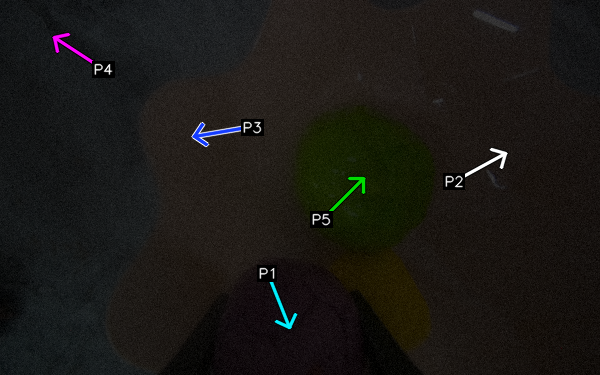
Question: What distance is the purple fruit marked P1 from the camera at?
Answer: ~69 mm

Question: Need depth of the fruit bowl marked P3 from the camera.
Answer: ~117 mm

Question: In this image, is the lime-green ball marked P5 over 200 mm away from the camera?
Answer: no

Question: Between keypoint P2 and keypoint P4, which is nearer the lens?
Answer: keypoint P2

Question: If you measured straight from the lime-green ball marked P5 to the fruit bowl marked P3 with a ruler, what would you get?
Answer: ~91 mm

